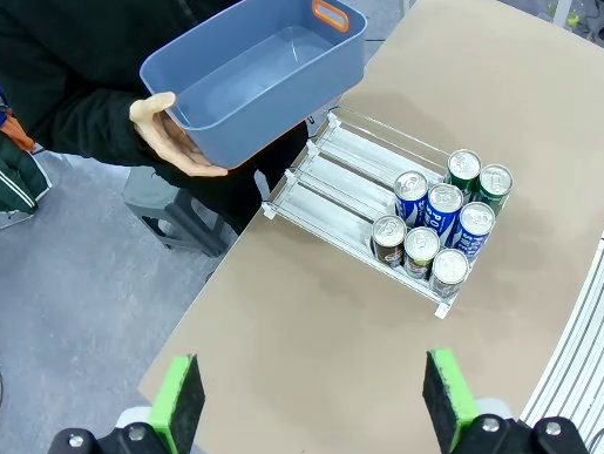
how far is it the spot at pixel 581,418 to the spot at pixel 425,154
Measure in mm. Digits only. 619
how far is it the spot at pixel 45,203 to the spot at pixel 502,169
Measure in mm. Digits only. 2355
how far is it the spot at pixel 354,97 to the spot at pixel 448,257
Measure in mm. Digits only. 434
